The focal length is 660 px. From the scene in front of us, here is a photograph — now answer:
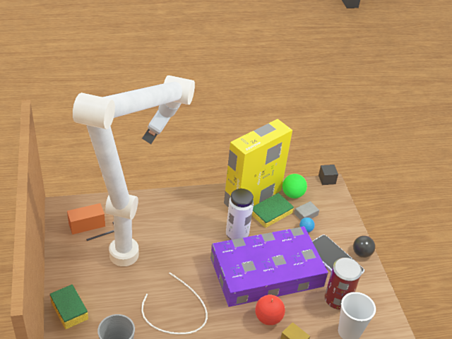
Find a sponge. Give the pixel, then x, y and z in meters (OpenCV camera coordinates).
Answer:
(272, 210), at (0.124, 0.109, 1.771)

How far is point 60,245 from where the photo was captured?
5.448 ft

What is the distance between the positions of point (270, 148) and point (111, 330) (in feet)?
1.977

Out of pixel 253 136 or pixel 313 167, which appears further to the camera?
pixel 313 167

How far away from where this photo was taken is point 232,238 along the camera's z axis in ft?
5.589

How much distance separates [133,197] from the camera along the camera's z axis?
4.961ft

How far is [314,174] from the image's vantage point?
305.4 centimetres

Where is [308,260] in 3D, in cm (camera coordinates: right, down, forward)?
(20.0, 22.2, 161.1)

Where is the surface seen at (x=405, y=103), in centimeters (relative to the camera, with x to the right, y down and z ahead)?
(95.3, -35.0, 351.3)

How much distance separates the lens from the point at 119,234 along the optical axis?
5.139 feet

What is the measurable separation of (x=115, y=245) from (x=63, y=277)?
143 mm

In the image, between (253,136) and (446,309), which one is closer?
(253,136)

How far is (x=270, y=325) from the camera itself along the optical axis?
151.7cm

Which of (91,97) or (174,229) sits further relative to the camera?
(174,229)

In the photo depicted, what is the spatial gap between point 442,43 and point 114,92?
200.0 cm

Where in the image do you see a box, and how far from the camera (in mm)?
(268,265), 1590 mm

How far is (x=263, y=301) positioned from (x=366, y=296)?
231 millimetres

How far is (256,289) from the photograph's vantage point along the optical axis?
5.070 feet

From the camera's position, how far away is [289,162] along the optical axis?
3.099 meters
